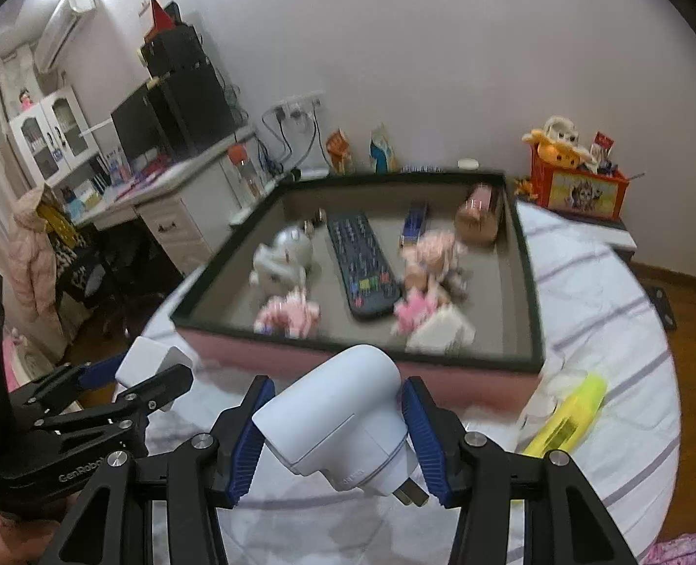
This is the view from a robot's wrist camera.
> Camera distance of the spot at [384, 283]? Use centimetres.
25.4
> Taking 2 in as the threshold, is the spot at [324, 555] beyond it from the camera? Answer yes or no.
Yes
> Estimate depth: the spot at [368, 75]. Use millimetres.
915
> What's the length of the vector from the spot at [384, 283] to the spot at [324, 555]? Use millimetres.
211
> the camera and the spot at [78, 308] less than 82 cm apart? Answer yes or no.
No
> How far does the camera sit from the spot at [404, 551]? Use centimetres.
11.5
